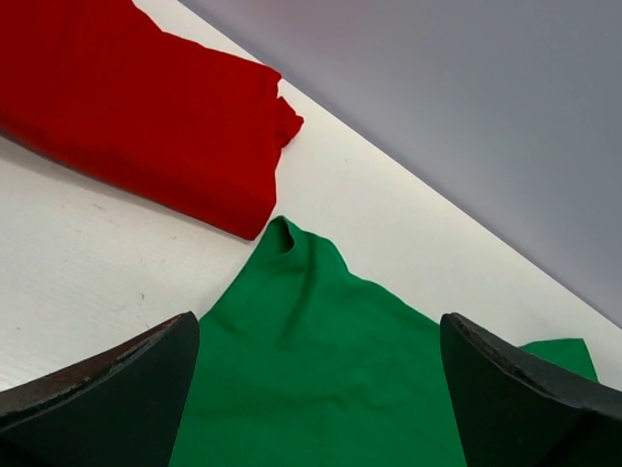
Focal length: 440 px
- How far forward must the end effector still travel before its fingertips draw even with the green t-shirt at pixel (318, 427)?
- 0.037 m more.
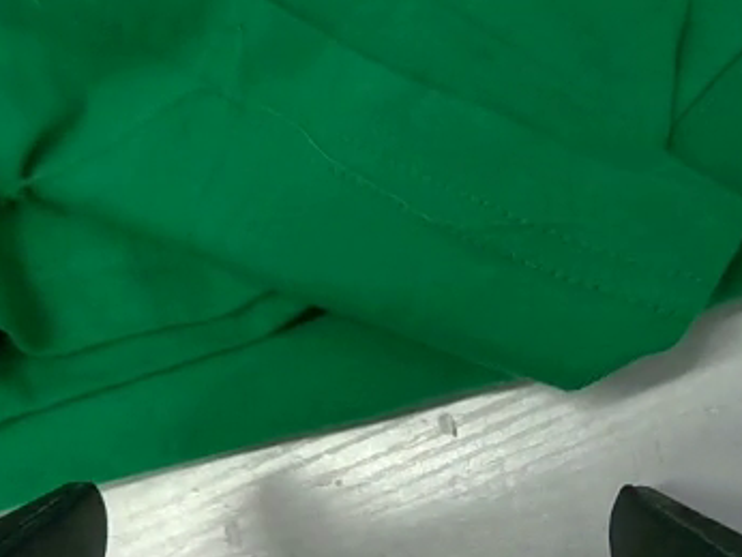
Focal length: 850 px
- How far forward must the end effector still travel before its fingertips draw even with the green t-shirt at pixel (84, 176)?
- 0.070 m more.
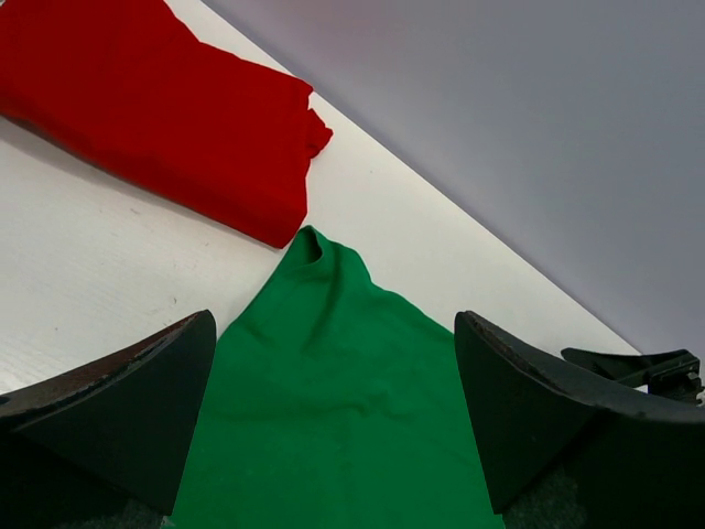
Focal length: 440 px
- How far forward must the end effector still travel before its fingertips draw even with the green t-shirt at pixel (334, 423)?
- 0.040 m more.
